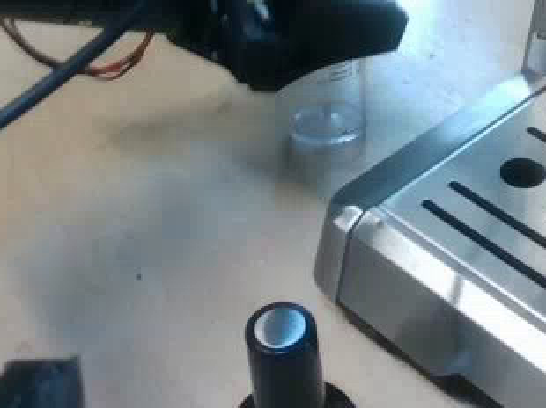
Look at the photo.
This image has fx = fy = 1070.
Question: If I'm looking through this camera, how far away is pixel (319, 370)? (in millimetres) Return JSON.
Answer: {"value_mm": 377}

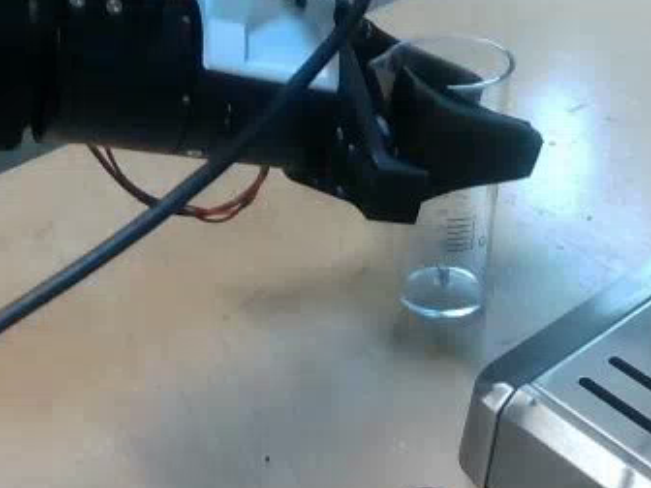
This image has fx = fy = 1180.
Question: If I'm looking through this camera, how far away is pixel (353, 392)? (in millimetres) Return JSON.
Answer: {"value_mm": 506}

